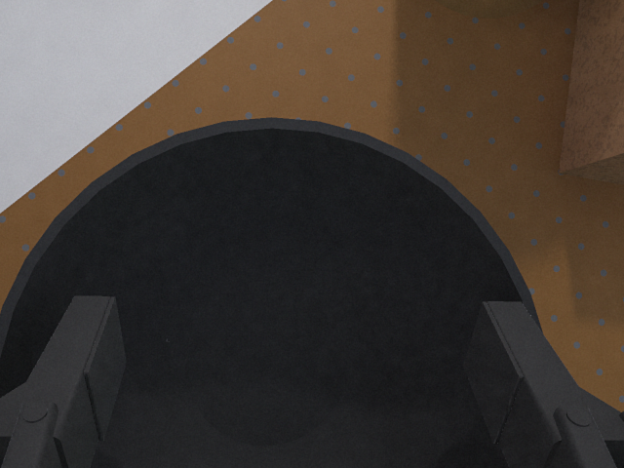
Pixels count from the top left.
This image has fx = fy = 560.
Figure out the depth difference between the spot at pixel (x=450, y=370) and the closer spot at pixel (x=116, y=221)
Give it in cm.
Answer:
2.4
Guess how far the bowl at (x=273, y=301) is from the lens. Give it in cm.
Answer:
20.2
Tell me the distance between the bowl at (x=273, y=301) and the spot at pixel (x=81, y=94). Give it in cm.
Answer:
10.5
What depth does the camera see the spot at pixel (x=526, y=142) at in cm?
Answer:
22.3
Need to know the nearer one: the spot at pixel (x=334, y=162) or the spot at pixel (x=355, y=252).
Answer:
spot at pixel (x=334, y=162)
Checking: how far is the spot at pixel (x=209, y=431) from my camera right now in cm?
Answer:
19.5
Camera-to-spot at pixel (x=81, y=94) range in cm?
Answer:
20.3
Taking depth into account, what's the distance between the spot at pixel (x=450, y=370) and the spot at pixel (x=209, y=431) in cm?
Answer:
8.6
